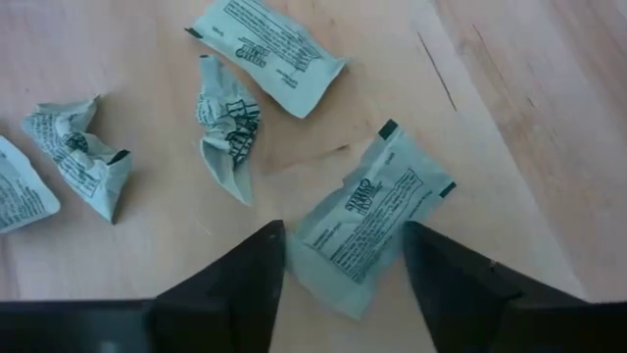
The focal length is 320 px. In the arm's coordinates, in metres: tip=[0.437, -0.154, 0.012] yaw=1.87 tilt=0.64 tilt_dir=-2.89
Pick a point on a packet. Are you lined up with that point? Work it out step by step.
Packet: pixel (345, 241)
Where the gripper would land if lowered straight down: (345, 234)
Gap right in the picture ≈ -0.001 m
Gap up in the picture ≈ -0.003 m
Picture right, in the arm's axes = (cos(yaw), sin(yaw)) = (cos(1.87), sin(1.87)) = (-0.295, 0.956)
Picture up, in the arm's axes = (-sin(yaw), cos(yaw)) = (-0.956, -0.295)
Move = gap right × picture right + gap up × picture up = -0.001 × (-0.295, 0.956) + (-0.003) × (-0.956, -0.295) = (0.003, 0.000) m
Goal = tip + move = (0.437, -0.154) + (0.003, 0.000) = (0.440, -0.154) m
Distance to move = √(0.003² + 0.000²) = 0.003 m
Lined up (within 0.02 m)? 0.003 < 0.02, so yes
